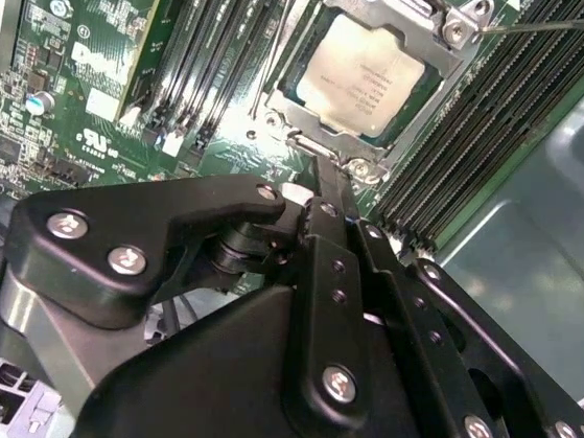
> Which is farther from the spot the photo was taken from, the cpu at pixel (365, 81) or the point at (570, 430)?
cpu at pixel (365, 81)
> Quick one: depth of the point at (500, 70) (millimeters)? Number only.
175
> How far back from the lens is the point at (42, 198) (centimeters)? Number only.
7.1
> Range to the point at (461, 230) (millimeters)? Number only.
219
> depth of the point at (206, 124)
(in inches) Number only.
7.5
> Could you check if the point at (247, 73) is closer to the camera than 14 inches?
Yes
